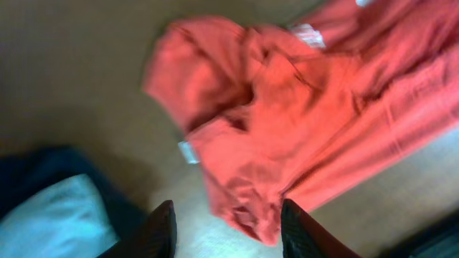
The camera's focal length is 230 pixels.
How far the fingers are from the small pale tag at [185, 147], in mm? 228mm.
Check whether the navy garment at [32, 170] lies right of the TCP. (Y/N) N.
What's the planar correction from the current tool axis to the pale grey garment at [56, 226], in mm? Left by 186mm, then down by 130mm.
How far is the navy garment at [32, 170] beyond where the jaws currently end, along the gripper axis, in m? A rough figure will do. 0.16m.
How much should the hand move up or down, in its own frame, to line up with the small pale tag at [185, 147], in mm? Down by 88mm.
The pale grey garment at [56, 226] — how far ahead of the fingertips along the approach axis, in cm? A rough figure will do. 10cm.
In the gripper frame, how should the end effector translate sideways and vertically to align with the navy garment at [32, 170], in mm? Left by 239mm, then down by 95mm.
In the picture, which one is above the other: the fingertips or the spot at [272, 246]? The fingertips.
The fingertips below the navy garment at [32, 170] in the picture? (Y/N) Y.
